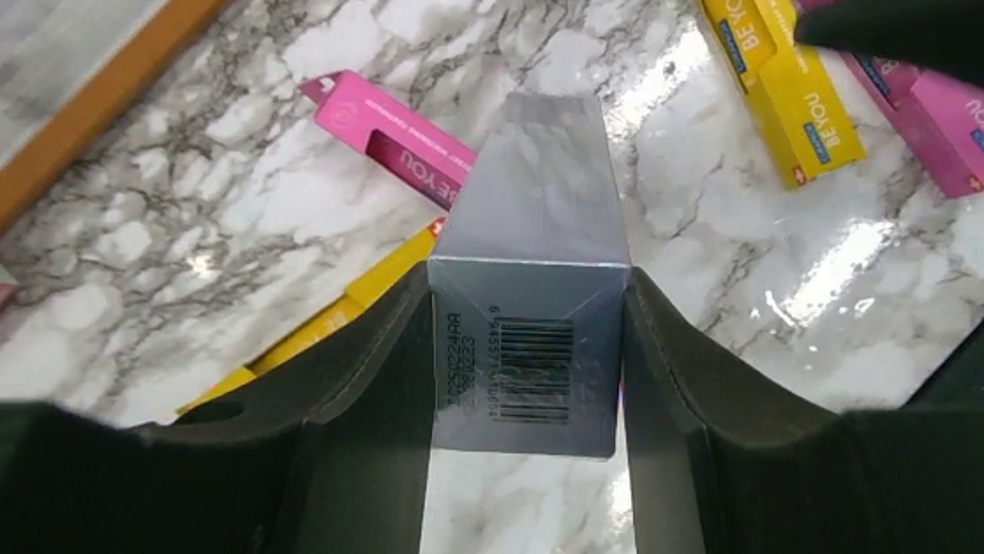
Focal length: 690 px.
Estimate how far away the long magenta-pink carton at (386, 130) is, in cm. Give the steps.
Actual span ≈ 3.3 cm
Opposite edges: (369, 156), (404, 104)
Apparent span = √((404 − 369)² + (156 − 104)²) = 63 px
Depth = focal length × actual span / apparent span = 690 × 3.3 / 63 = 36.1 cm
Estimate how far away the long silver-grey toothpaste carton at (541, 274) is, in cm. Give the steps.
Actual span ≈ 3.6 cm
Opposite edges: (428, 268), (626, 279)
Apparent span = √((626 − 428)² + (279 − 268)²) = 198 px
Depth = focal length × actual span / apparent span = 690 × 3.6 / 198 = 12.5 cm
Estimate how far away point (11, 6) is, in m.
0.40
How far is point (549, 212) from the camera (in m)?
0.15
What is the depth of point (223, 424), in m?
0.07
